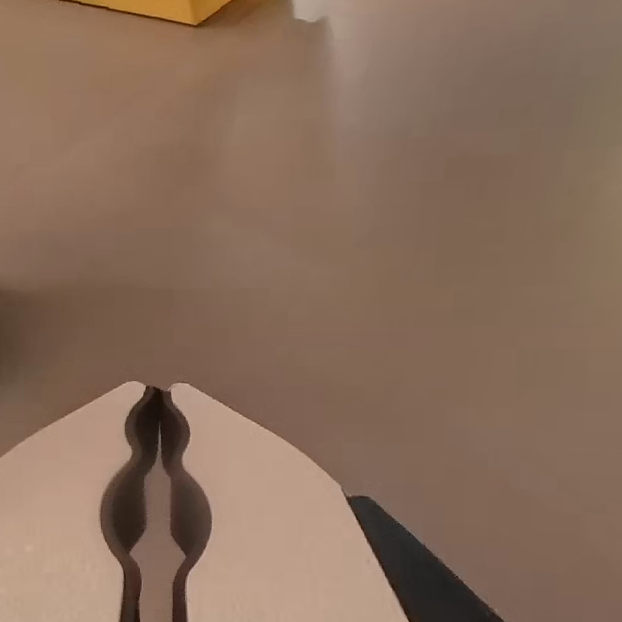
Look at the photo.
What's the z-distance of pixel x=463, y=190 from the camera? Roughly 27.3cm.
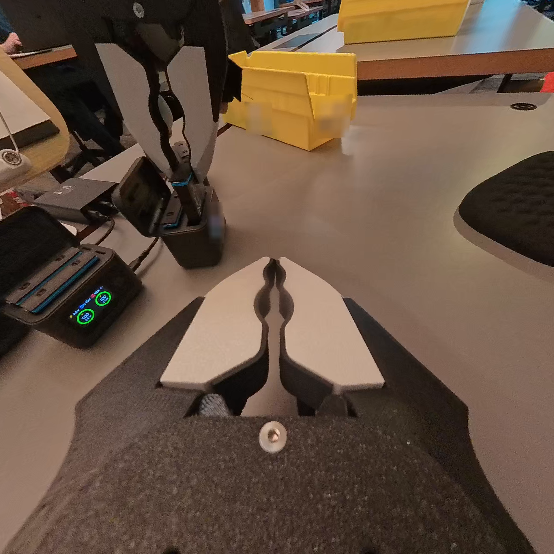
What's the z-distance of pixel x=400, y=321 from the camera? Roughly 18.2cm.
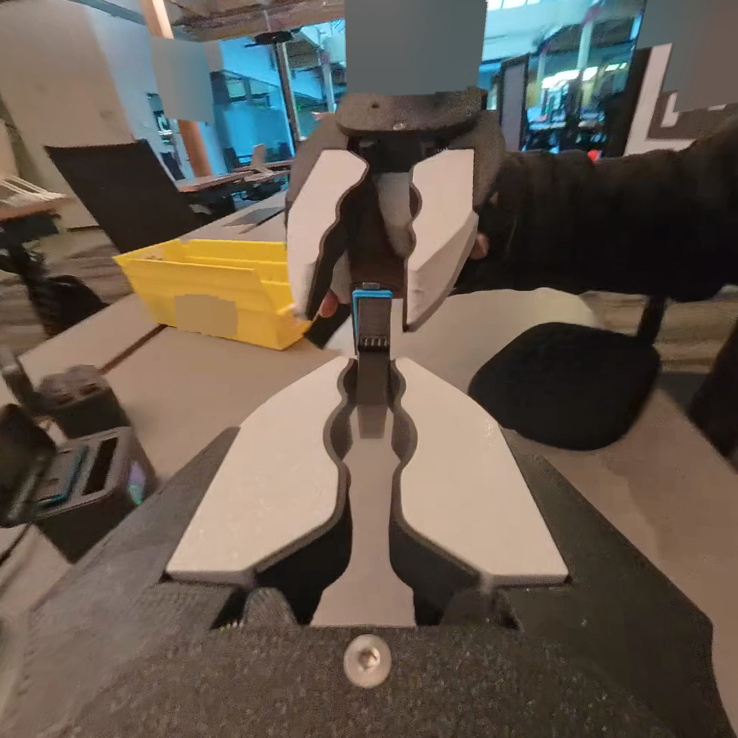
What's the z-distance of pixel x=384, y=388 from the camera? Roughly 13.1cm.
